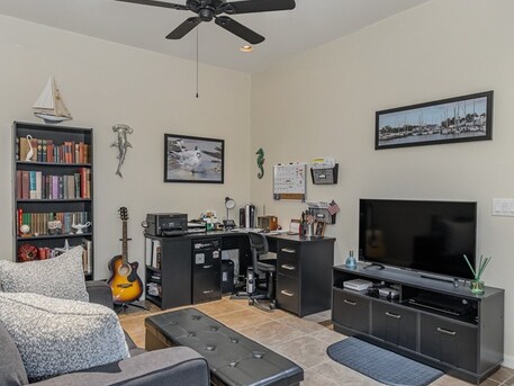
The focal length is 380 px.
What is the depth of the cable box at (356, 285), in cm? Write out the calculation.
Endpoints: (343, 282), (372, 288)
Physical size ≈ 26.1 cm
Size in the image = √((372 − 343)² + (288 − 282)²) = 30 px
Depth = focal length × physical size ÷ size in the image = 380 × 26.1 ÷ 30 = 330.6 cm
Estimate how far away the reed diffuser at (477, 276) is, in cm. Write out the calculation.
Endpoints: (481, 255), (481, 295)
Physical size ≈ 28.4 cm
Size in the image = 295 − 255 = 40 px
Depth = focal length × physical size ÷ size in the image = 380 × 28.4 ÷ 40 = 269.8 cm
